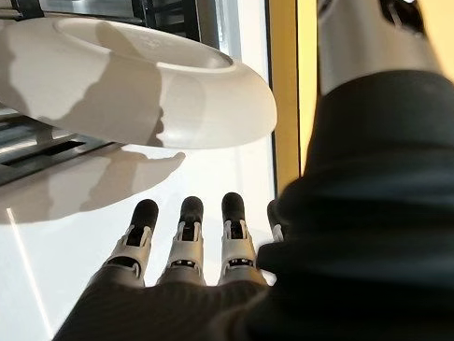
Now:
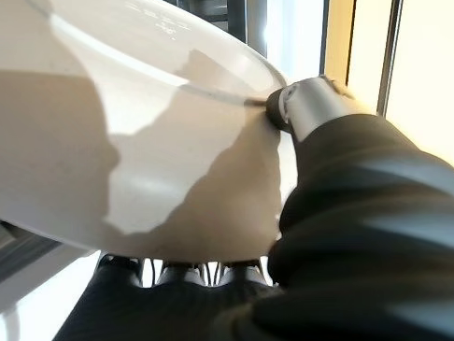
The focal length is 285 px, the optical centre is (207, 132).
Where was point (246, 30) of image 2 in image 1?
[200, 35]
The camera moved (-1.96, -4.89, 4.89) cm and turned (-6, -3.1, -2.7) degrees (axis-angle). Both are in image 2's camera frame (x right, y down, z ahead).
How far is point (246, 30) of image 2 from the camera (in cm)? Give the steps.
Same point in image 1: (200, 35)
Lens distortion: small
Corrected for the turn = (200, 35) rotated by (6, 3.1, 2.7) degrees = (221, 0)
Disparity in y = 0 - 30 = -30 px
Pixels from centre = 0 - 132 = -132 px
Depth = (focal length * move down - pixels from centre * move ahead) / disparity = (285 * (-4.89) - (-132) * 4.89) / (-30) = (-1393.65 - (-645.48)) / (-30) = -748.17 / (-30) = 24.9 cm
